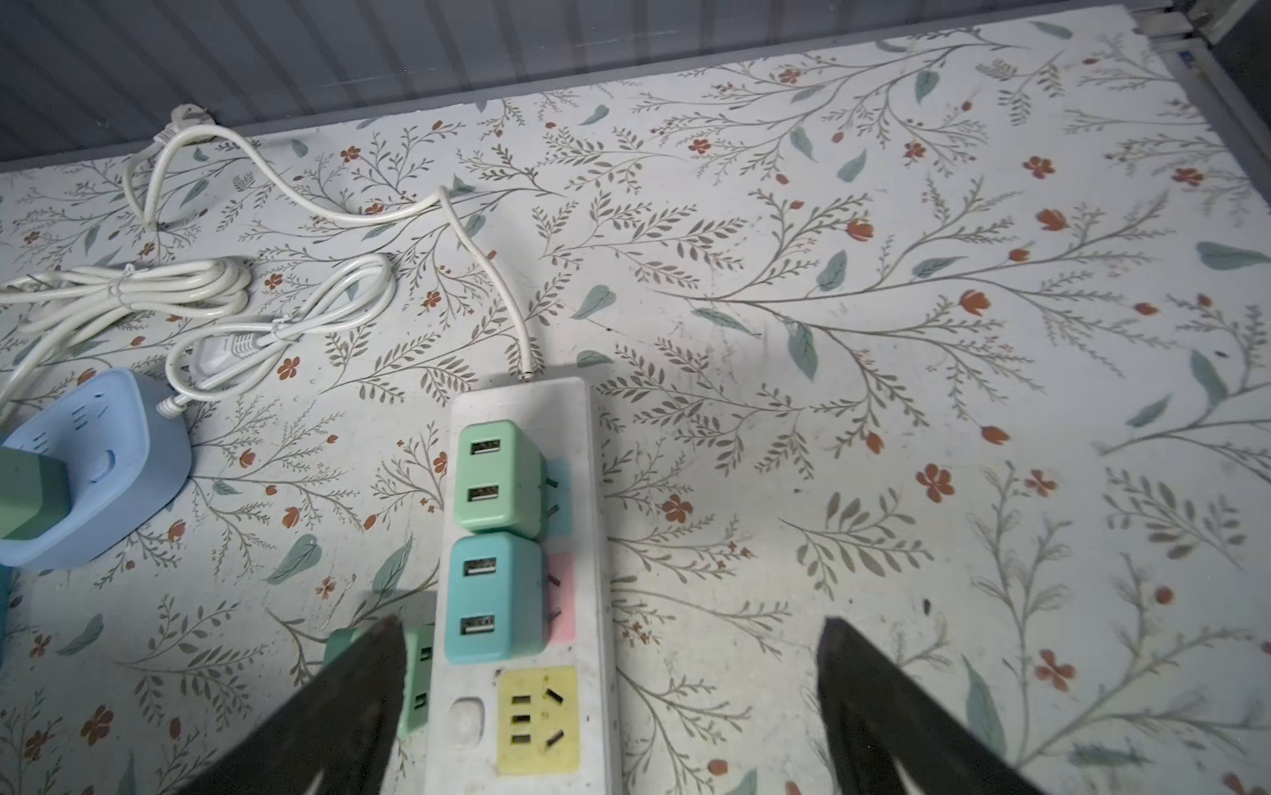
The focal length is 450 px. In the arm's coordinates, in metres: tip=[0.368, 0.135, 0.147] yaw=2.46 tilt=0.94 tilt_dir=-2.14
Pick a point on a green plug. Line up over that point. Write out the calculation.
Green plug: at (492, 479)
Spot straight below the gripper: (650, 631)
Offset right in the picture ≈ -0.055 m
Offset up in the picture ≈ 0.051 m
Picture right, in the arm's axes = (cos(yaw), sin(yaw)) = (cos(2.46), sin(2.46)) = (-0.777, 0.630)
Picture up, in the arm's axes = (-sin(yaw), cos(yaw)) = (-0.630, -0.777)
Move = offset right · picture right + offset up · picture up = -0.055 · (-0.777, 0.630) + 0.051 · (-0.630, -0.777) = (0.011, -0.074) m
New position = tip + move = (0.368, 0.135) + (0.011, -0.074) = (0.379, 0.061) m
Length of the move = √(0.011² + (-0.074)²) = 0.075 m
Already lined up (within 0.02 m)? 0.075 ≥ 0.02, so no
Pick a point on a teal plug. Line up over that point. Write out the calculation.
Teal plug: at (492, 598)
Spot straight below the gripper: (650, 631)
Offset right in the picture ≈ -0.051 m
Offset up in the picture ≈ 0.011 m
Picture right, in the arm's axes = (cos(yaw), sin(yaw)) = (cos(2.46), sin(2.46)) = (-0.777, 0.630)
Picture up, in the arm's axes = (-sin(yaw), cos(yaw)) = (-0.630, -0.777)
Move = offset right · picture right + offset up · picture up = -0.051 · (-0.777, 0.630) + 0.011 · (-0.630, -0.777) = (0.033, -0.041) m
New position = tip + move = (0.368, 0.135) + (0.033, -0.041) = (0.401, 0.094) m
Length of the move = √(0.033² + (-0.041)²) = 0.053 m
Already lined up (within 0.02 m)? 0.053 ≥ 0.02, so no
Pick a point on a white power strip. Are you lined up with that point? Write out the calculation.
White power strip: at (585, 442)
Spot straight below the gripper: (650, 631)
Offset right in the picture ≈ -0.027 m
Offset up in the picture ≈ 0.080 m
Picture right, in the arm's axes = (cos(yaw), sin(yaw)) = (cos(2.46), sin(2.46)) = (-0.777, 0.630)
Picture up, in the arm's axes = (-sin(yaw), cos(yaw)) = (-0.630, -0.777)
Move = offset right · picture right + offset up · picture up = -0.027 · (-0.777, 0.630) + 0.080 · (-0.630, -0.777) = (-0.029, -0.079) m
New position = tip + move = (0.368, 0.135) + (-0.029, -0.079) = (0.339, 0.056) m
Length of the move = √((-0.029)² + (-0.079)²) = 0.084 m
Lined up (within 0.02 m)? 0.084 ≥ 0.02, so no
